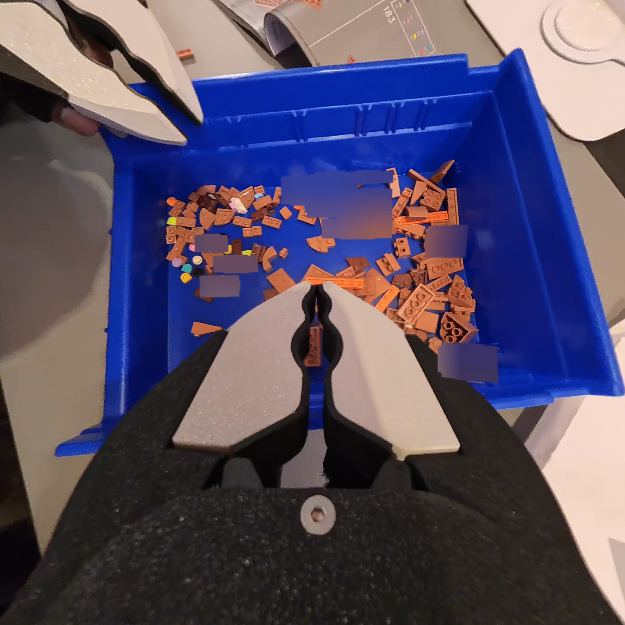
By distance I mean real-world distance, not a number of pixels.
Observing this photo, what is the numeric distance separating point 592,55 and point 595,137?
91 millimetres

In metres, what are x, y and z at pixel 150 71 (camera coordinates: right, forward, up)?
(-0.090, 0.166, 0.134)

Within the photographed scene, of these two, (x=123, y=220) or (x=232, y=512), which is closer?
(x=232, y=512)

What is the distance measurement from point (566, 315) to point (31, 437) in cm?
39.0

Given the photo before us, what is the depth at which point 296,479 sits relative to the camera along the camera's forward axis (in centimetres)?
23.9

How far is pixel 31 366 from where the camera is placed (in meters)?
0.26

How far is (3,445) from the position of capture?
251mm

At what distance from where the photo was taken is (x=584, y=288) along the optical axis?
0.508 feet

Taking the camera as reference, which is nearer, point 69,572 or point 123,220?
point 69,572

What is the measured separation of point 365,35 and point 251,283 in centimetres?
25.2

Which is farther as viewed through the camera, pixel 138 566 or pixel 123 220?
pixel 123 220

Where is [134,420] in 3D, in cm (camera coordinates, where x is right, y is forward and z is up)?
(-4.0, 7.0, -2.4)

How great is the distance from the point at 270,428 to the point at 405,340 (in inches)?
1.94

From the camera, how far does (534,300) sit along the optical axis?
18.6 centimetres

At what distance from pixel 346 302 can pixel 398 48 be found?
307mm

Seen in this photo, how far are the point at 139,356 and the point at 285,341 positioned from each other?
16.8cm

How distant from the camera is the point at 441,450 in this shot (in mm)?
64

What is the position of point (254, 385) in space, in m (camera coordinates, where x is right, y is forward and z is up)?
(-0.015, 0.078, -0.019)

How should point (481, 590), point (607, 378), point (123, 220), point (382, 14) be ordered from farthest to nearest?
point (382, 14) → point (123, 220) → point (607, 378) → point (481, 590)

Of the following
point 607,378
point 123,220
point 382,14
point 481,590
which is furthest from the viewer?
point 382,14

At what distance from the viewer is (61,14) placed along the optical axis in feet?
0.52

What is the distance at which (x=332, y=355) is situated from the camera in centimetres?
9.9

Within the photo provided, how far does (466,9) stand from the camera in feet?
1.03
